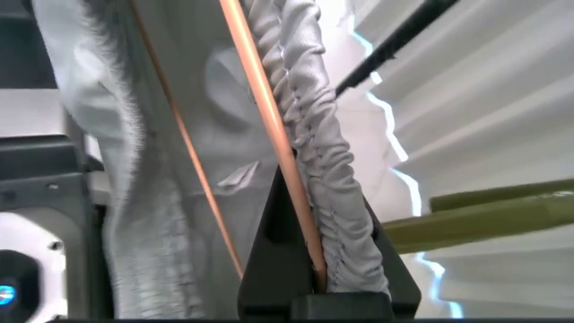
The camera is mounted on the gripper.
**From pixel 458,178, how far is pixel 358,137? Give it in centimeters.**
46.7 cm or so.

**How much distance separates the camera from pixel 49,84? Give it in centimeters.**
Somewhere near 28.4 cm.

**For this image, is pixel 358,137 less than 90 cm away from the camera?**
Nope.

